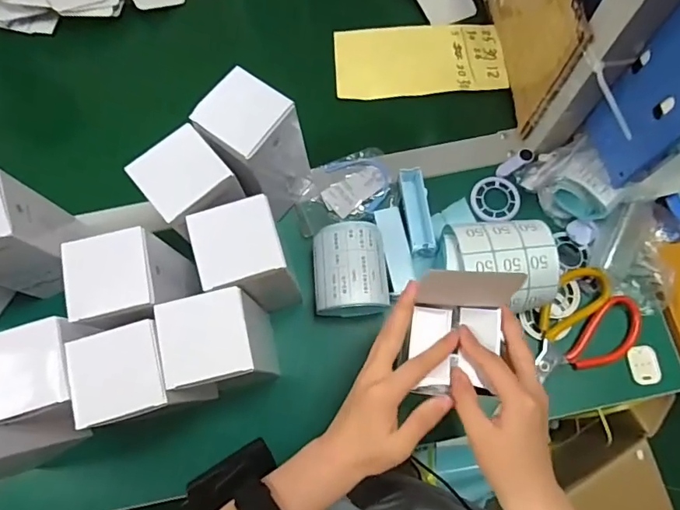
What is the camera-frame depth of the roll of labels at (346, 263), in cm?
54.4
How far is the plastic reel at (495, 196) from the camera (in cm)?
60.1
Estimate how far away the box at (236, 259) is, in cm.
50.9
